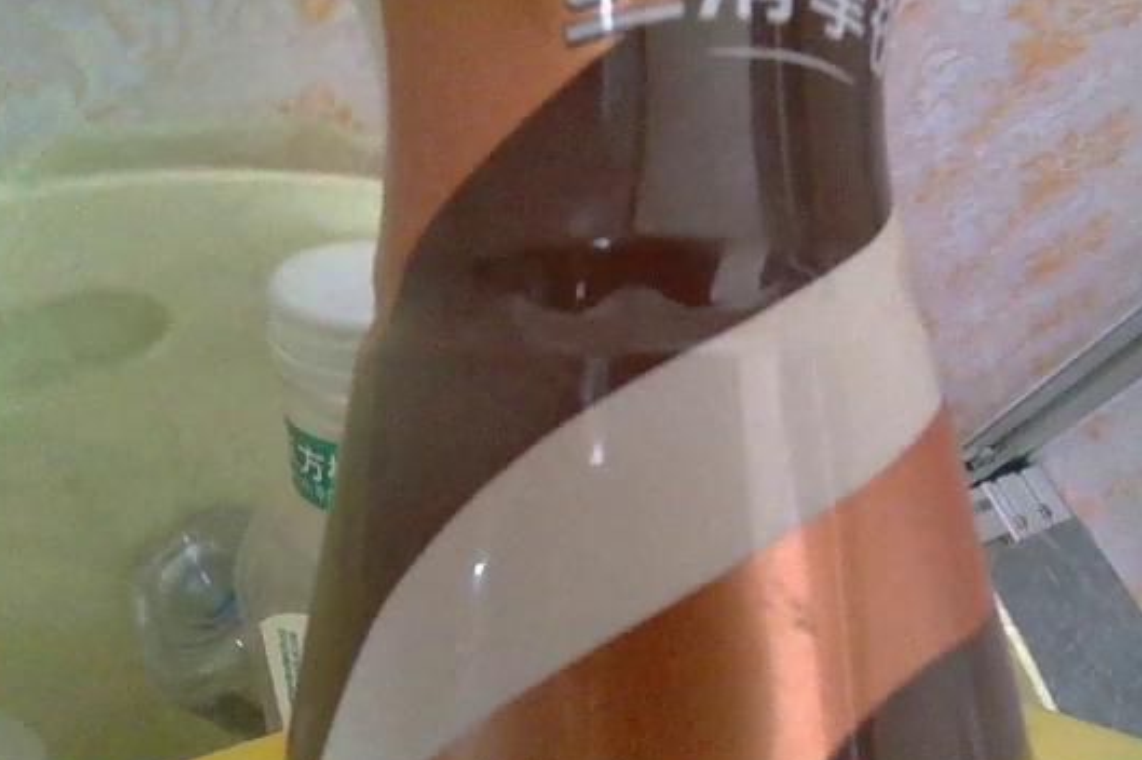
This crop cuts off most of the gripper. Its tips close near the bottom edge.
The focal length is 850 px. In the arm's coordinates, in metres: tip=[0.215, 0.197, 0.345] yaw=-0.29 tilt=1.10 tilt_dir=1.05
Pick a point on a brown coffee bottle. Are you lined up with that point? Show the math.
Brown coffee bottle: pixel (655, 663)
Where the gripper would land, going straight down: (663, 726)
Offset right in the image ≈ -0.017 m
Offset up in the image ≈ -0.007 m (measured parallel to the ground, though from here the point appears above the landing spot)
Image right, in the arm's axes = (cos(yaw), sin(yaw)) = (cos(-0.29), sin(-0.29)) = (0.958, -0.286)
Image up, in the arm's axes = (-sin(yaw), cos(yaw)) = (0.286, 0.958)
Move = offset right × image right + offset up × image up = -0.017 × (0.958, -0.286) + (-0.007) × (0.286, 0.958) = (-0.018, -0.002) m
Goal = tip + move = (0.215, 0.197) + (-0.018, -0.002) = (0.197, 0.195) m
Length of the move = √((-0.018)² + (-0.002)²) = 0.018 m
Lined up (within 0.02 m)? 0.018 < 0.02, so yes
